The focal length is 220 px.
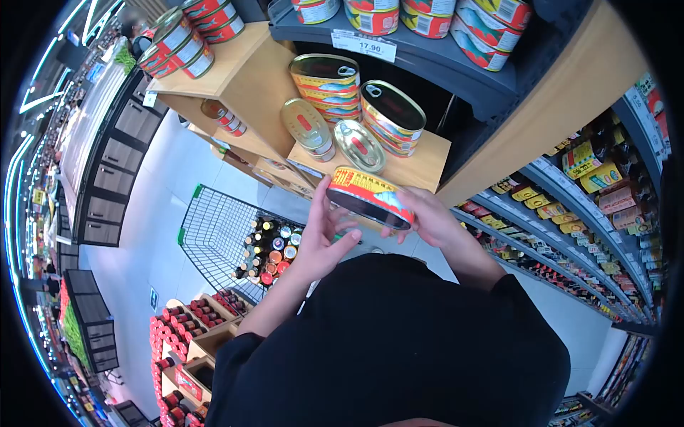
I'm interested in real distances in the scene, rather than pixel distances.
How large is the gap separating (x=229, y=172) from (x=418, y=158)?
6.400ft

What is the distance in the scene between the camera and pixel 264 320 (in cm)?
32.9

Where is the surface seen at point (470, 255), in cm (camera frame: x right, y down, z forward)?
(20.7, 7.5, 31.1)

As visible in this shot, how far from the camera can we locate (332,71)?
13.99 inches

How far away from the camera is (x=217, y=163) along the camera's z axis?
6.695 feet

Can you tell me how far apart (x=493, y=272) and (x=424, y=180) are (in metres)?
0.251

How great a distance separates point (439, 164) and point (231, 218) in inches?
47.13

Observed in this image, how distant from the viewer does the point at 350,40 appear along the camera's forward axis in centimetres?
25.3

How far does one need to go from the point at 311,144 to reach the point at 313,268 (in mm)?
250

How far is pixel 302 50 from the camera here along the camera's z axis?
1.309 ft

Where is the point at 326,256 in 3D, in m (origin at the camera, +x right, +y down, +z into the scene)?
(-0.023, 0.065, 0.301)

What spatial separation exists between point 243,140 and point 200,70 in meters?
0.383

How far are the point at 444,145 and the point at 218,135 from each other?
2.399ft

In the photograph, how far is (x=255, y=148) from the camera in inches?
25.40

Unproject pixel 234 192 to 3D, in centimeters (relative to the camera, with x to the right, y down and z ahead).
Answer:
(-98.4, -15.4, 180.5)

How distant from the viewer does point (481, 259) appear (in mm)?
309

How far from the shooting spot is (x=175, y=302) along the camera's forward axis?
990 millimetres

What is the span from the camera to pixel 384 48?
0.803ft
